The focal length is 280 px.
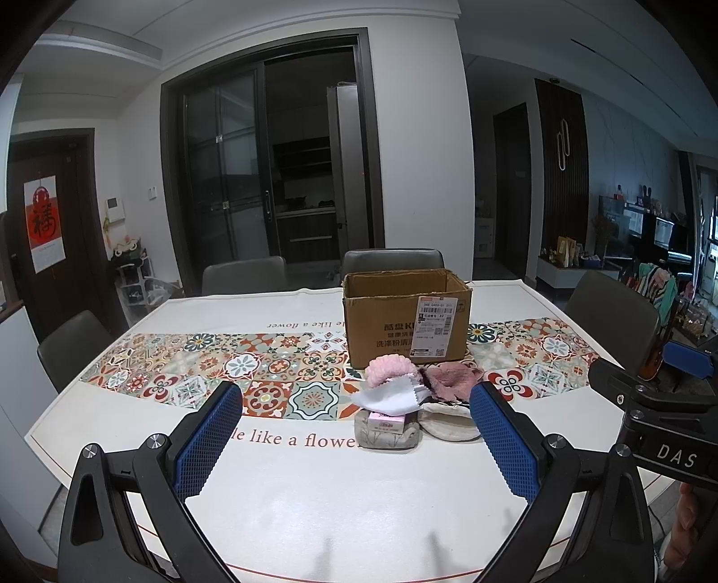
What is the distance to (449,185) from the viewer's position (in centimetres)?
149.7

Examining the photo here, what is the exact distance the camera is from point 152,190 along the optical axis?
5.043 feet

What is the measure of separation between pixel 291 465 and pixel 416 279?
0.448 m

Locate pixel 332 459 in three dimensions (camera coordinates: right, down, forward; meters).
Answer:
(-0.033, 0.218, 0.344)

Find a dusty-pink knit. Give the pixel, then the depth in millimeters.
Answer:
(453, 379), 426 millimeters

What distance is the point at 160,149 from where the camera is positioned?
140.3cm

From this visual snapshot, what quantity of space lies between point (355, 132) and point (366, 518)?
1858 mm

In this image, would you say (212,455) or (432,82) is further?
(432,82)

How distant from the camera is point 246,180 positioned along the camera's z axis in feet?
5.380

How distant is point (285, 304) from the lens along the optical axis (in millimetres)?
852

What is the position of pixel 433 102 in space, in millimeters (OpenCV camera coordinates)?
(466, -1212, 1277)

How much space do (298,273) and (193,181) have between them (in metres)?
1.859

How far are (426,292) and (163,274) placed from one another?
2.095 m

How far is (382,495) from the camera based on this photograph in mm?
286

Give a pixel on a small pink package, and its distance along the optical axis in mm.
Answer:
(388, 419), 358 mm

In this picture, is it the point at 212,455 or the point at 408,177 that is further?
the point at 408,177

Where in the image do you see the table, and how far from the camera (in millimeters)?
(314, 502), 279 millimeters

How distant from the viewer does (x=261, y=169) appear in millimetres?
1583

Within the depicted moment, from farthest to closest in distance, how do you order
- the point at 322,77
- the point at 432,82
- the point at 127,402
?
the point at 322,77 → the point at 432,82 → the point at 127,402

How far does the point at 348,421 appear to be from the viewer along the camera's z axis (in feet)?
1.340

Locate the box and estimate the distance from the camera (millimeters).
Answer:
[406, 316], 479 millimeters

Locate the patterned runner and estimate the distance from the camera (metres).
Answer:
(202, 368), 0.555 metres
